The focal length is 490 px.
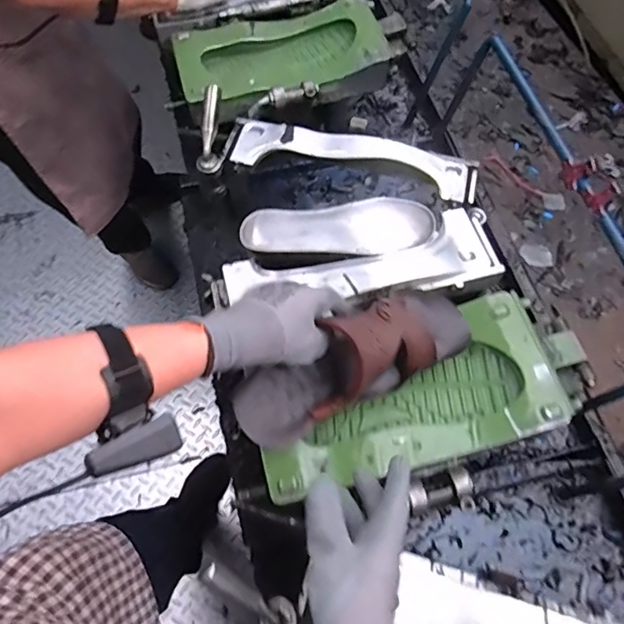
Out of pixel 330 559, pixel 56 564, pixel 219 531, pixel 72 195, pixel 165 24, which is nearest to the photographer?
pixel 330 559

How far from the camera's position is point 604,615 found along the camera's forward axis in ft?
1.601

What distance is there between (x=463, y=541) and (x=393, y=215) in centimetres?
44.1

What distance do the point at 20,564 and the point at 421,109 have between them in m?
0.905

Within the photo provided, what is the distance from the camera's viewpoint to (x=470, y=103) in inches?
43.52

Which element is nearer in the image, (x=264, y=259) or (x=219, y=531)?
(x=264, y=259)

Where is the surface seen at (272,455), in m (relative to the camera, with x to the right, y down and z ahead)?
(-0.043, 0.155, 0.529)

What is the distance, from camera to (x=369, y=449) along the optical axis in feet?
1.757

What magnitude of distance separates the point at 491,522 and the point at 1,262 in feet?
5.193

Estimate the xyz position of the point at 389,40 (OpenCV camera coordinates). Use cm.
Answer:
(13.1, -46.2, 83.8)

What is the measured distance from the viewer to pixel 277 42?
2.822 ft

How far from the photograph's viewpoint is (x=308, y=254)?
2.082 ft

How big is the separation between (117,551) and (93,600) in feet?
0.235

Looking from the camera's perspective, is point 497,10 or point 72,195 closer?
point 72,195

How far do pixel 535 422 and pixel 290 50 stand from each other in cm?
72.3

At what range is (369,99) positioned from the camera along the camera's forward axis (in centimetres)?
100.2

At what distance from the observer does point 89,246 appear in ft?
5.173

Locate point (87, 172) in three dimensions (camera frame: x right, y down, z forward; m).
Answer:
(-0.479, -0.297, 1.050)

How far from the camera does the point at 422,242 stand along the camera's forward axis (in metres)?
0.638

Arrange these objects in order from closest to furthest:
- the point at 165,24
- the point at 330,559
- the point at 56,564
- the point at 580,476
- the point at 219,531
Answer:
the point at 330,559 → the point at 56,564 → the point at 580,476 → the point at 165,24 → the point at 219,531

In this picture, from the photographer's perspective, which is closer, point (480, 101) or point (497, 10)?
point (480, 101)

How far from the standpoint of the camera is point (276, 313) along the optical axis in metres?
0.467

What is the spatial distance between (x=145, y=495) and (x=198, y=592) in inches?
10.65
